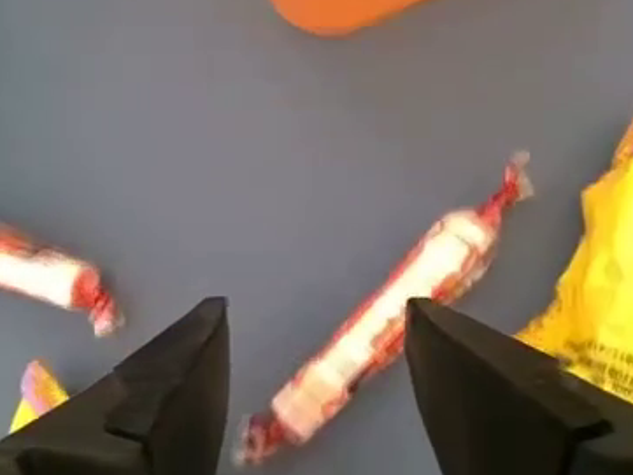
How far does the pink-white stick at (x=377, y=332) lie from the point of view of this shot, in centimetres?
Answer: ~12.7 centimetres
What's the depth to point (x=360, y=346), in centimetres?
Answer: ~12.7 centimetres
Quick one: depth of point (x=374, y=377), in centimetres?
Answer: ~13.4 centimetres
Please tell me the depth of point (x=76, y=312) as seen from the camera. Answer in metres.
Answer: ~0.147 metres
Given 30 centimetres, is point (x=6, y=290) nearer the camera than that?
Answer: yes
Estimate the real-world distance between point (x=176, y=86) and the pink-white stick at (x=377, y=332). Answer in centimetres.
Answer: ~8.9 centimetres
